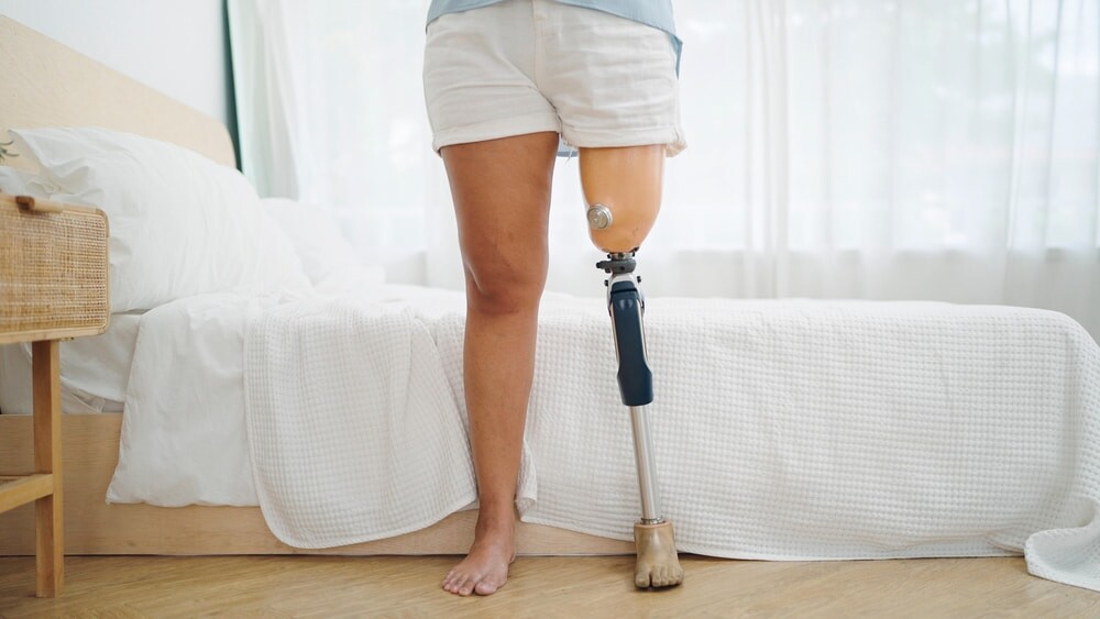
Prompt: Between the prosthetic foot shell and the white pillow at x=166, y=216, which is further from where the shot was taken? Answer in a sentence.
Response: Between the white pillow at x=166, y=216 and the prosthetic foot shell, the one lying at greater depth is the white pillow.

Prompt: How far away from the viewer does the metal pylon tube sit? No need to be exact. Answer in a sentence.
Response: Looking through the camera, the metal pylon tube is about 2.0 meters away.

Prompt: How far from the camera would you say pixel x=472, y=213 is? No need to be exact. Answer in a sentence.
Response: Looking through the camera, pixel x=472, y=213 is about 2.0 meters away.

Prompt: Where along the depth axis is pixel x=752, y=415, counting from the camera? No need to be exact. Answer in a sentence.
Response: As far as I can tell, pixel x=752, y=415 is 2.1 meters from the camera.

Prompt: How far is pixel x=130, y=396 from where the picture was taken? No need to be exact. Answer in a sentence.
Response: The distance between the lens and pixel x=130, y=396 is 2.2 meters.

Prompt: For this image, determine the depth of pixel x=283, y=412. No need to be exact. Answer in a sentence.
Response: From the viewpoint of this photo, pixel x=283, y=412 is 2.2 meters away.

